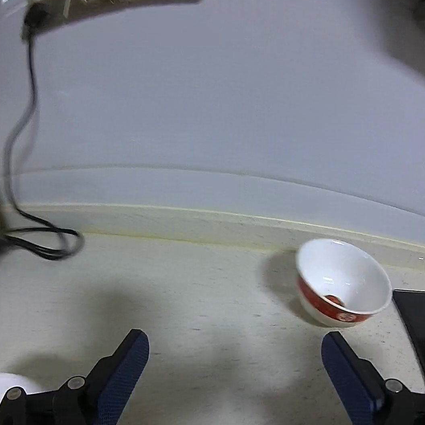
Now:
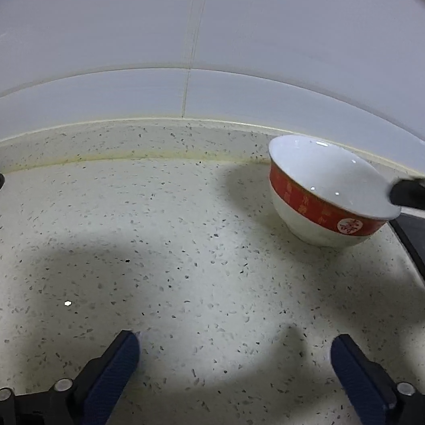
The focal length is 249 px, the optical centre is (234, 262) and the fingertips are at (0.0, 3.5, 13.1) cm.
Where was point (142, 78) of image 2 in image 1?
[206, 180]
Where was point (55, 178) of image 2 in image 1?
[129, 248]
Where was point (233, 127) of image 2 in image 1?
[277, 225]
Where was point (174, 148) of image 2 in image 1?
[229, 238]
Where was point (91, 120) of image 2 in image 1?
[163, 207]
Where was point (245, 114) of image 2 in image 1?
[288, 212]
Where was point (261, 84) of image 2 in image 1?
[300, 191]
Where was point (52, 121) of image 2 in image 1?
[128, 199]
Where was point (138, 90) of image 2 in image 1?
[202, 189]
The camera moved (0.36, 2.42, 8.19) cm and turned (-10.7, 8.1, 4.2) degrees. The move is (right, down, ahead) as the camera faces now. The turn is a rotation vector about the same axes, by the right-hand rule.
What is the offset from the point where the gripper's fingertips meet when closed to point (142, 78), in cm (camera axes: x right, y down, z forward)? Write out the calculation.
Match in image 1: (206, 180)
Lens distortion: too large to triangulate
Depth by eye ≈ 16.8 cm
Right of the camera ≈ -8.4 cm
Down from the camera ≈ -16.7 cm
From the fingertips = (right, down, depth) - fingertips = (-8.4, -16.7, 16.8) - (0.0, 3.5, 13.1) = (-8.4, -20.2, 3.7) cm
Would the fingertips close on that exact spot? no
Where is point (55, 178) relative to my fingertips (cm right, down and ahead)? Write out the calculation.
Match in image 1: (129, 248)
Lens distortion: too large to triangulate
Depth by eye ≈ 18.1 cm
Right of the camera ≈ -17.1 cm
Down from the camera ≈ -7.9 cm
From the fingertips = (right, down, depth) - fingertips = (-17.1, -7.9, 18.1) - (0.0, 3.5, 13.1) = (-17.1, -11.4, 5.0) cm
Would the fingertips close on that exact spot? no
